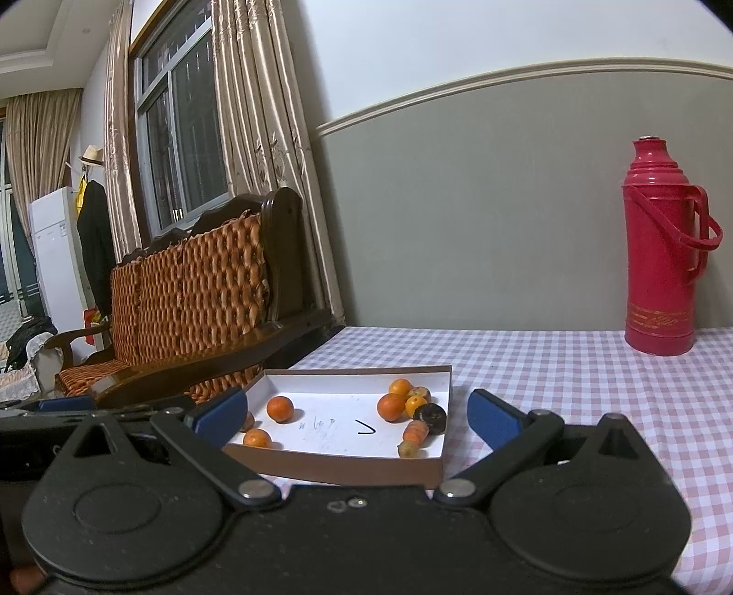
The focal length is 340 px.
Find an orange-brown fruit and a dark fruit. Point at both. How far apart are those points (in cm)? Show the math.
Orange-brown fruit: at (390, 408), depth ≈ 44.9 cm
Dark fruit: at (431, 414), depth ≈ 41.0 cm
Difference across the image ≈ 4.8 cm
Depth difference = 44.9 − 41.0 = 3.9 cm
Distance = √(difference across the image² + depth difference²) = √(4.8² + 3.9²) = 6.2 cm
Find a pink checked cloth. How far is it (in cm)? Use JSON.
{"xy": [586, 375], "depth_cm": 44.4}
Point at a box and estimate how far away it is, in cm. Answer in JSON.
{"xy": [324, 445], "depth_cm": 42.8}
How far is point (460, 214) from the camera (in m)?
0.71
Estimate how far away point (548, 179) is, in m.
0.57
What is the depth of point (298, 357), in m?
0.82
